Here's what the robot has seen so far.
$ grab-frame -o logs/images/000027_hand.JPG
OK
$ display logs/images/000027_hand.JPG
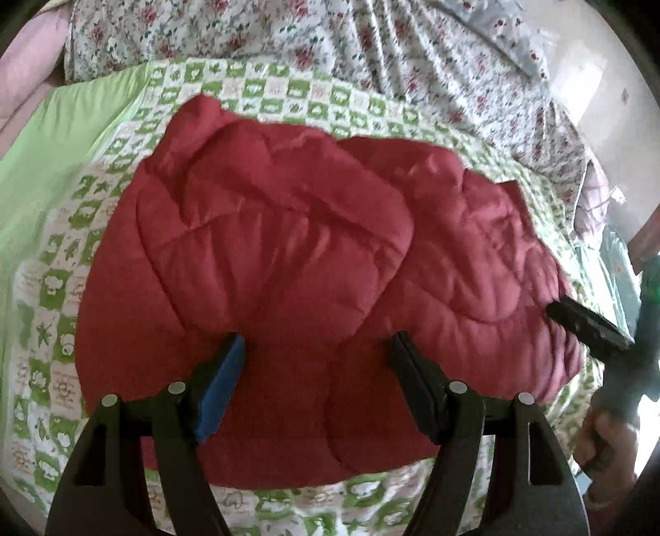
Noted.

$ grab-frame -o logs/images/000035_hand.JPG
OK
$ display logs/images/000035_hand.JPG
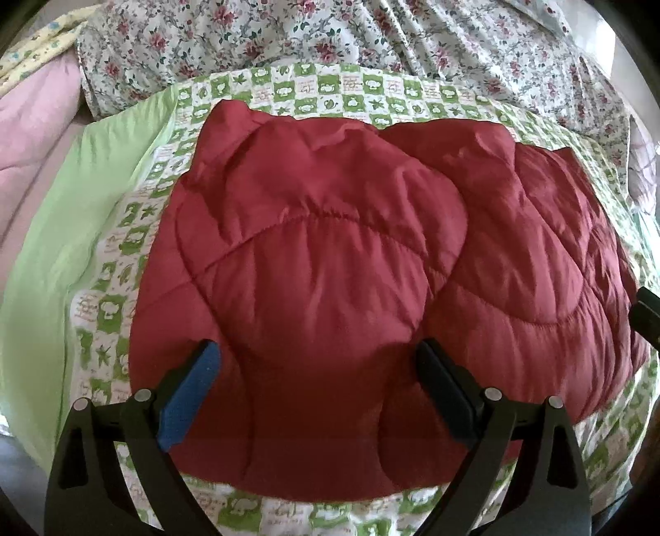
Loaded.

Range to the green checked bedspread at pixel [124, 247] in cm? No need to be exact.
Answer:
About 24 cm from the camera.
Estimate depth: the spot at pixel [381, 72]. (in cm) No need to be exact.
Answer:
Approximately 35 cm.
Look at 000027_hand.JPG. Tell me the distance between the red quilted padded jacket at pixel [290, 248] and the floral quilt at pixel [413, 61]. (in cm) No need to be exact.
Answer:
roughly 52 cm
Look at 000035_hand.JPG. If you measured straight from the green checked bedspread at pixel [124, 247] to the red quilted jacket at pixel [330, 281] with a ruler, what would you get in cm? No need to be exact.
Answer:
roughly 27 cm
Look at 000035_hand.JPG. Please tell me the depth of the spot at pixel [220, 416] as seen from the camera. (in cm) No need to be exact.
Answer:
About 10 cm.
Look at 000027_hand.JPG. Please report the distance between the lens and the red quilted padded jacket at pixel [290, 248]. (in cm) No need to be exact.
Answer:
Its depth is about 13 cm.
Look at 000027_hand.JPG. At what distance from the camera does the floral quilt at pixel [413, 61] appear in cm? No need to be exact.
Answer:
Roughly 36 cm.
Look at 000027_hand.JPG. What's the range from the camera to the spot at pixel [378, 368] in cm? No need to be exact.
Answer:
I'd say 11 cm.
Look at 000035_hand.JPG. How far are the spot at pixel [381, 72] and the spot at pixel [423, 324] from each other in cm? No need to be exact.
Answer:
It comes to 46 cm.
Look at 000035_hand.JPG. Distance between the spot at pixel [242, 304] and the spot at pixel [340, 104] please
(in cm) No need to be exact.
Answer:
Roughly 39 cm.
